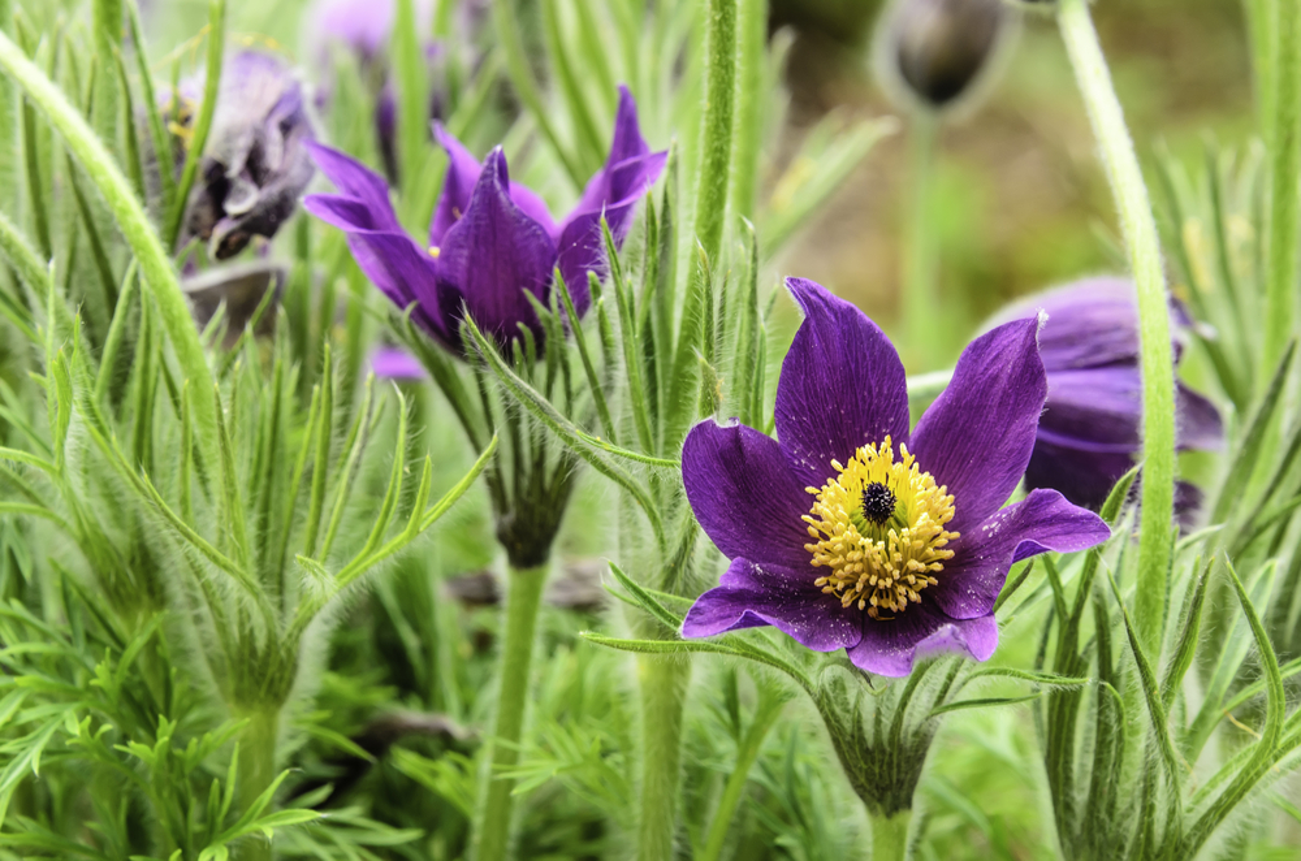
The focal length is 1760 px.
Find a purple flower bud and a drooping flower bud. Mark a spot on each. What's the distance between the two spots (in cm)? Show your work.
Purple flower bud: at (487, 234), depth ≈ 26.4 cm
Drooping flower bud: at (246, 152), depth ≈ 30.1 cm
Offset in the image plane ≈ 4.8 cm
Depth offset = 30.1 - 26.4 = 3.7 cm
Total distance = √(offset in the image plane² + depth offset²) = √(4.8² + 3.7²) = 6.1 cm
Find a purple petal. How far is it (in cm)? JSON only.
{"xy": [985, 422], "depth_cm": 24.5}
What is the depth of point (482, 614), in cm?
40.2
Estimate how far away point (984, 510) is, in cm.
24.6
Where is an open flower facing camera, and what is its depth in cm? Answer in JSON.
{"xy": [877, 497], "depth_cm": 24.4}
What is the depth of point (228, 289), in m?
0.313
